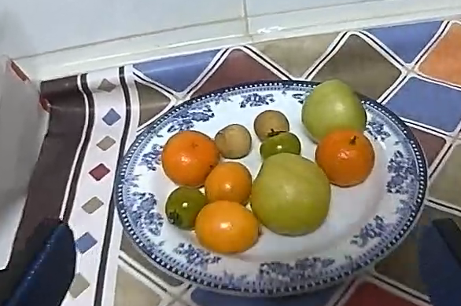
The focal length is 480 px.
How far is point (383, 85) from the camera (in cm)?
43.5
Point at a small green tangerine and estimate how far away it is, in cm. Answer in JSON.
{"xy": [186, 208], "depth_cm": 29.5}
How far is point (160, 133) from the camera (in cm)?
38.5
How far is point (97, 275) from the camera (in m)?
0.281
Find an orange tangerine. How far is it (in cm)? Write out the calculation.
Position in the image: (226, 225)
Opposite edges: (198, 214), (255, 242)
Apparent span = √((255 − 198)² + (242 − 214)²) = 64 px
Real span ≈ 3.8 cm
Depth = focal length × real span ÷ apparent span = 480 × 3.8 ÷ 64 = 28.5 cm
